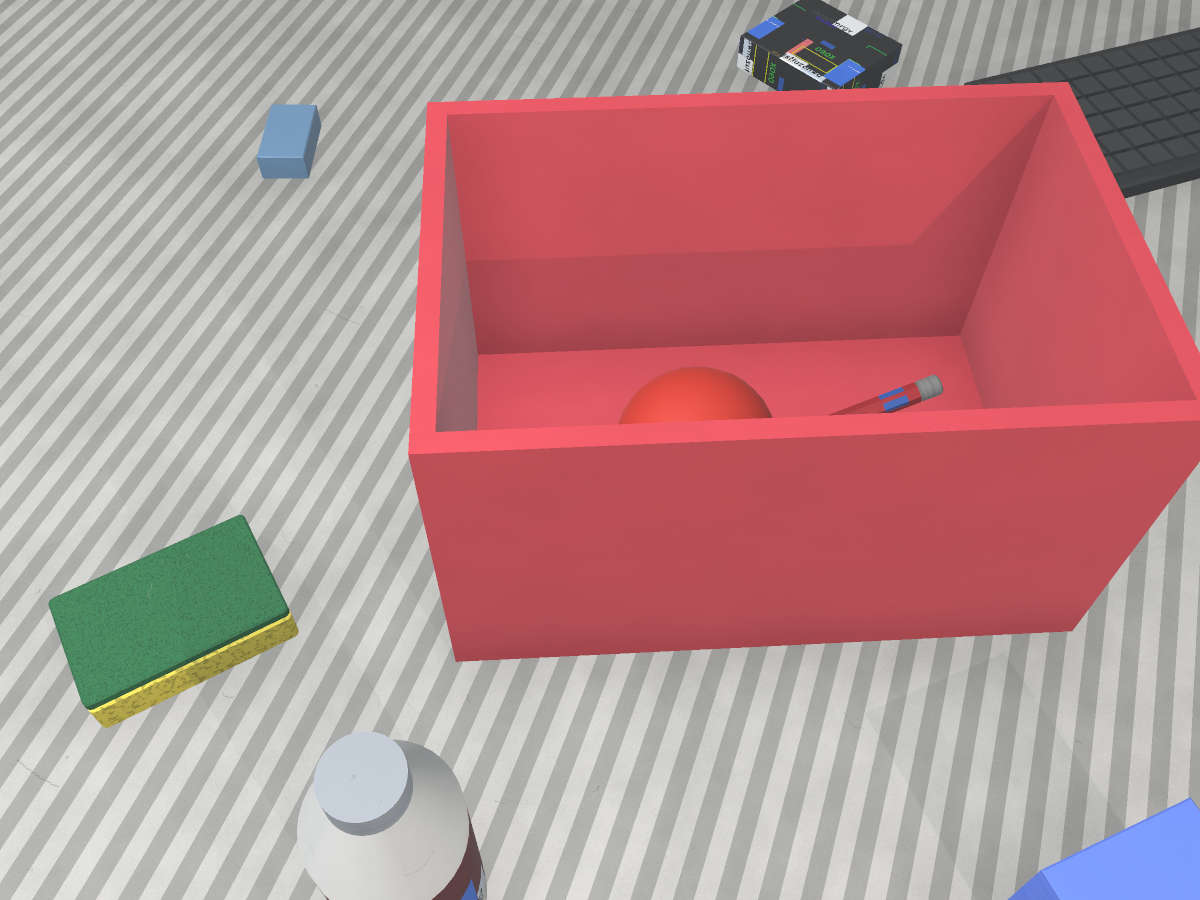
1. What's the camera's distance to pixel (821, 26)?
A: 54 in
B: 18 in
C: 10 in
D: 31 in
D
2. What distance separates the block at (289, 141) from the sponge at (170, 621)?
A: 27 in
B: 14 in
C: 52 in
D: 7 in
B
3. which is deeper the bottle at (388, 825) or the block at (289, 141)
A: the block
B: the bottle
A
